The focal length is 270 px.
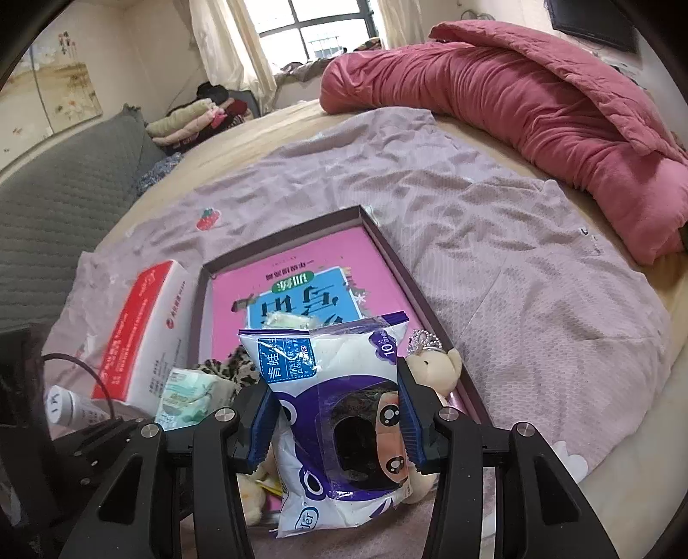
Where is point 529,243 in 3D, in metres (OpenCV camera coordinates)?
(0.221, -0.059, 0.248)

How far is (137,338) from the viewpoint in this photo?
0.629ft

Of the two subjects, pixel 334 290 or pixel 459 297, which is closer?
pixel 459 297

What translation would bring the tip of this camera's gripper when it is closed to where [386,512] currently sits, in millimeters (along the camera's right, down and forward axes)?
(31, 114, 6)

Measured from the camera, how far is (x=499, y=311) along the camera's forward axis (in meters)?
0.21

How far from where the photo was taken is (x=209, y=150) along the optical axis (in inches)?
43.05

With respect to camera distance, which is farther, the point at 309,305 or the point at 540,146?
the point at 540,146

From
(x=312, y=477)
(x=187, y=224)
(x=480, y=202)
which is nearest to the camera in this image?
(x=312, y=477)

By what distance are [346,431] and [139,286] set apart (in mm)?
292

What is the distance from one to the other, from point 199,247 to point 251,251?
160 millimetres

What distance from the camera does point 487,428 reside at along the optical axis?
72mm

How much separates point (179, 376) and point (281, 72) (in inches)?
116.73

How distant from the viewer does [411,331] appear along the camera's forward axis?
226mm

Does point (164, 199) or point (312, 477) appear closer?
point (312, 477)

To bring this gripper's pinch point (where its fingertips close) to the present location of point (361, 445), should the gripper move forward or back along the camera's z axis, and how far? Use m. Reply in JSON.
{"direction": "back", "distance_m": 0.034}

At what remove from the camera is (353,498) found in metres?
0.09

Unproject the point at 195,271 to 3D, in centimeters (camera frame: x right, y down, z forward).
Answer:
(-23.4, -3.6, 38.4)

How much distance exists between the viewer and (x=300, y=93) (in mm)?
2166

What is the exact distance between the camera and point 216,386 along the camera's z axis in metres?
0.15

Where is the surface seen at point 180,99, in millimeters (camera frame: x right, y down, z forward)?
(-1520, -1864, 1677)

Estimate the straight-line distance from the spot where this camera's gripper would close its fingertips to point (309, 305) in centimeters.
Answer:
14.8

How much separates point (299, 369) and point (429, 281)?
0.628 feet

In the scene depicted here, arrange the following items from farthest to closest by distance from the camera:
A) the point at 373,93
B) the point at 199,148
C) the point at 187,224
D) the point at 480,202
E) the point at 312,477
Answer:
the point at 199,148 > the point at 373,93 > the point at 187,224 > the point at 480,202 > the point at 312,477

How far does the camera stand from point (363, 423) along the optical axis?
3.81 inches

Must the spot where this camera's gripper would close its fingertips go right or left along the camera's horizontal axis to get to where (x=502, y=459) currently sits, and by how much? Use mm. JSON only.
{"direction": "right", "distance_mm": 51}

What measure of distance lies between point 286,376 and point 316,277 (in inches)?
8.00

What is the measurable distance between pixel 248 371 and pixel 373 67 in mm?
1039
